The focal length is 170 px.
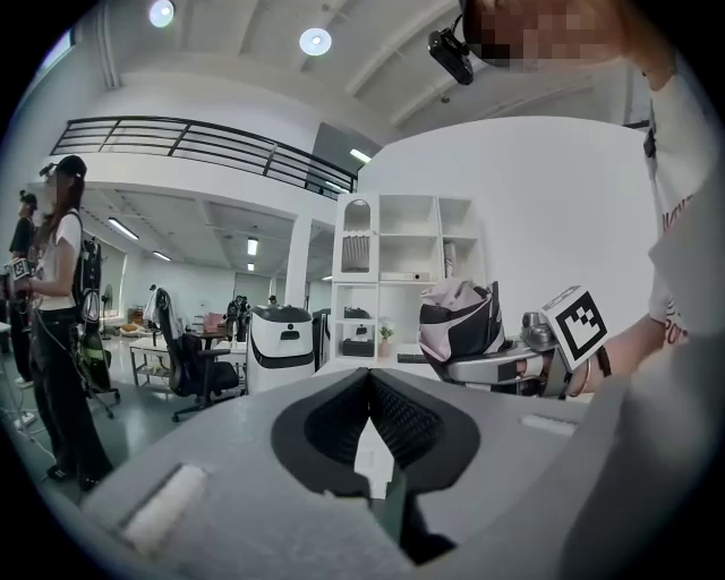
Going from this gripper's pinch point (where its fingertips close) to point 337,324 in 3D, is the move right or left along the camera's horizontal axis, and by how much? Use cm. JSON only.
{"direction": "left", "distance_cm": 18.2}

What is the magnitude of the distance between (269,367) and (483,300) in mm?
1518

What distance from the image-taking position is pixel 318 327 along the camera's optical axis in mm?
1952

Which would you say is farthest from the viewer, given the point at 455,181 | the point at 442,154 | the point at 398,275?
the point at 442,154

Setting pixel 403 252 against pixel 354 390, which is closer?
pixel 354 390

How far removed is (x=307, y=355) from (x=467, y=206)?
5.956ft

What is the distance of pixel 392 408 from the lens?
0.079m

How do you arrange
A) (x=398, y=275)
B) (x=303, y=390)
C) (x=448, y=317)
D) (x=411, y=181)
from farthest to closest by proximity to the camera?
(x=411, y=181)
(x=398, y=275)
(x=448, y=317)
(x=303, y=390)

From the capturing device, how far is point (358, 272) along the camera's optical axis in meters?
1.091

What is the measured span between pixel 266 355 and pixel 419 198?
5.590ft

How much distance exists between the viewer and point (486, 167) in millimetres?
1038

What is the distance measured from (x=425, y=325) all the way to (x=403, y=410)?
15.5 cm

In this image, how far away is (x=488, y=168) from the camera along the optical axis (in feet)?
3.353

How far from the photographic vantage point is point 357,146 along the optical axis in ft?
11.319

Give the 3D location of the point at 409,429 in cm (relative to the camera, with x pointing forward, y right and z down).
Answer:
(6.7, 2.2, 6.9)

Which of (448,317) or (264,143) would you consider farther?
(264,143)

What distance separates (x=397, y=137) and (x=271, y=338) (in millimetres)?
5294

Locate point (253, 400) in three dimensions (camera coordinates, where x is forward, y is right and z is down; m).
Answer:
(0.066, -0.054, 0.056)

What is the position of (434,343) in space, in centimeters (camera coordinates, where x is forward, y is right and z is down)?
(19.8, 8.8, 7.1)

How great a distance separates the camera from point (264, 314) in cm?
131.9

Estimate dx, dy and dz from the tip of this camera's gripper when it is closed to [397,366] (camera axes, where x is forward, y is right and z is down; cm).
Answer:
(85.3, 19.2, 42.8)

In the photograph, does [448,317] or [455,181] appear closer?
[448,317]

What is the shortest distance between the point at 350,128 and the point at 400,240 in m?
3.635

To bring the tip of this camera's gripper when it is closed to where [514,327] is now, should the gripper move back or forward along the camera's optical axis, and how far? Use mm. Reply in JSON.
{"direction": "forward", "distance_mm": 604}

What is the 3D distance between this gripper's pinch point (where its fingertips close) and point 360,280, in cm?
96.8

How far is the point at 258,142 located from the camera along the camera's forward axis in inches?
78.97

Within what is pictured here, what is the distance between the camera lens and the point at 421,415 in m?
0.061
